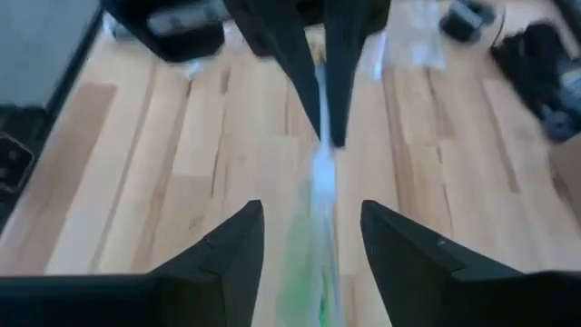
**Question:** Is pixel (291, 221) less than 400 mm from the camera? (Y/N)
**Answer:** Y

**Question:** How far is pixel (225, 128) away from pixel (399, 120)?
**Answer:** 213 mm

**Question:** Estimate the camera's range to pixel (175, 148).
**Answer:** 329 mm

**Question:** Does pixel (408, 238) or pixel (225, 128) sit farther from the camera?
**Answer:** pixel (225, 128)

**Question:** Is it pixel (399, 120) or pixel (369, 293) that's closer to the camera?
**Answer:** pixel (369, 293)

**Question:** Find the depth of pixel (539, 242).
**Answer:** 308 mm

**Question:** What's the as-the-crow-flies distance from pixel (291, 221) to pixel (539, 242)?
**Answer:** 264 mm

